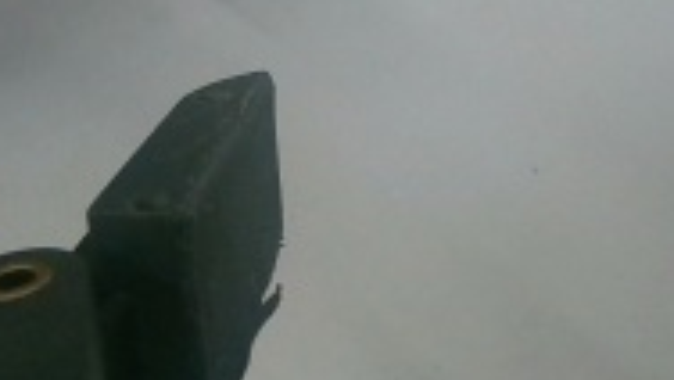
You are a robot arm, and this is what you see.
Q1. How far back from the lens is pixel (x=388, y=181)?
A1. about 0.22 meters

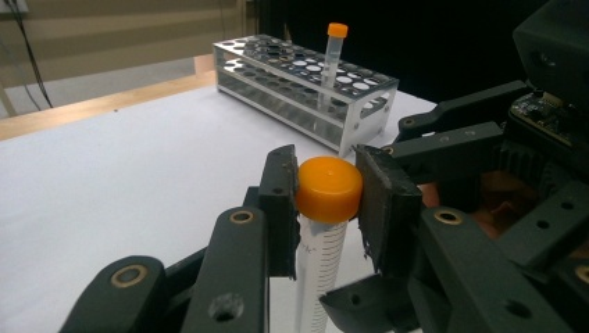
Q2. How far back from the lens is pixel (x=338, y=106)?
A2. about 0.35 meters

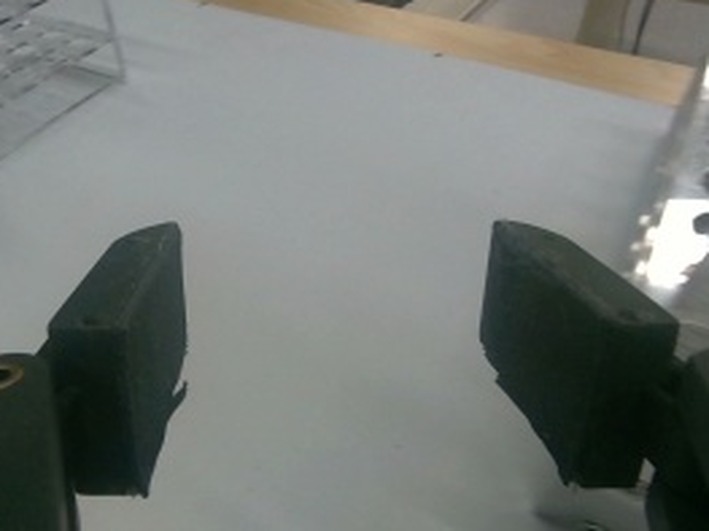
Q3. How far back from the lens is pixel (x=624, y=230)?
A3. about 0.28 meters

